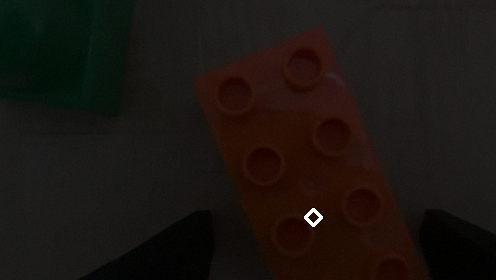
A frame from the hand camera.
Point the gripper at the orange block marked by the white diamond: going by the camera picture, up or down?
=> up
